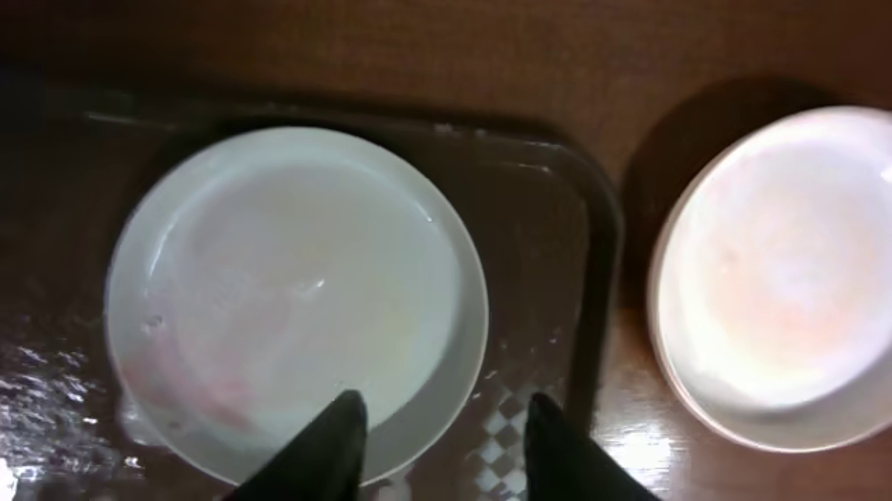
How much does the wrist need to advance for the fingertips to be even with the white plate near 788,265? 16.8 centimetres.
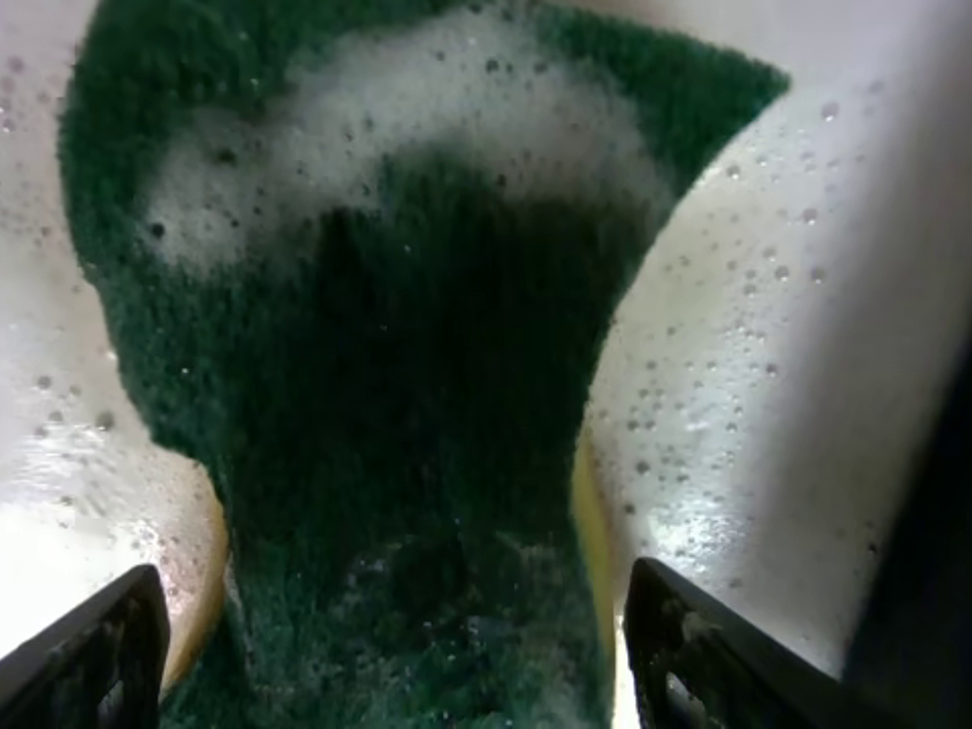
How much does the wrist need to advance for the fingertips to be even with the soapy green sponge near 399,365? 0.8 centimetres.
